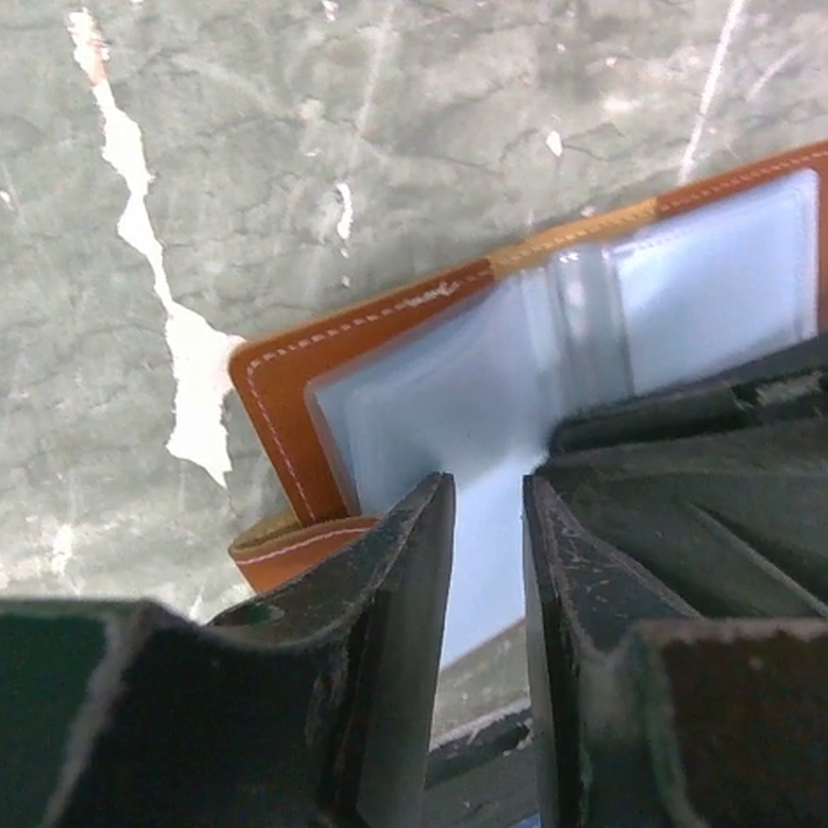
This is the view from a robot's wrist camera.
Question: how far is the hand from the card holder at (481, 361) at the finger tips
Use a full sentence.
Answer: The distance separating the card holder at (481, 361) from the fingertips is 3 cm.

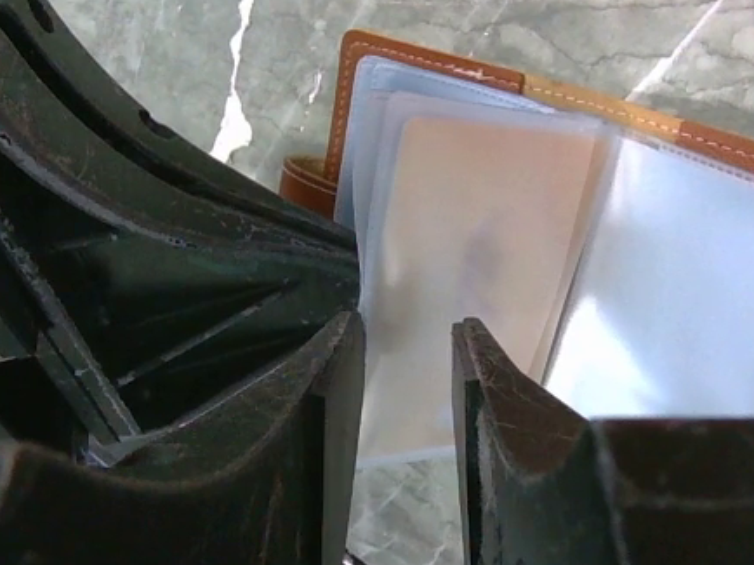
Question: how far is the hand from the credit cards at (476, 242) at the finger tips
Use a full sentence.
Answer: The distance separating the credit cards at (476, 242) from the fingertips is 2 cm.

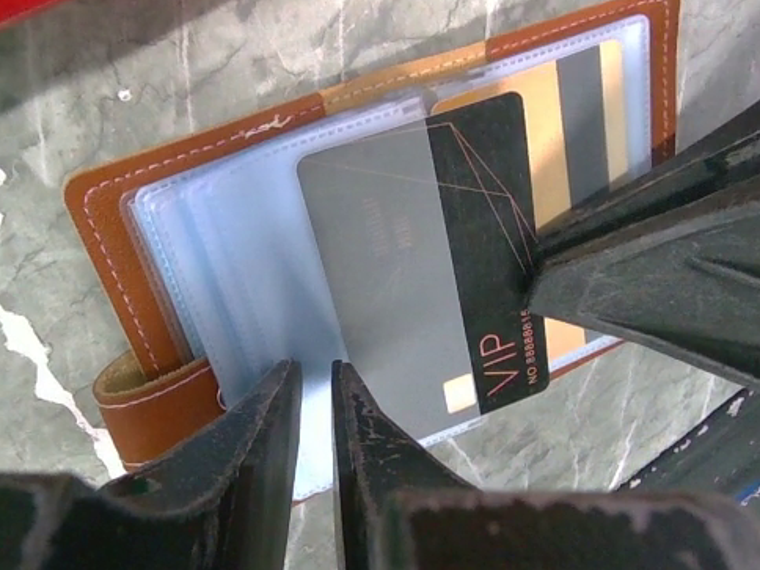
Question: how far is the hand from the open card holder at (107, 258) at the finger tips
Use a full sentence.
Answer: The distance separating the open card holder at (107, 258) from the fingertips is 6 cm.

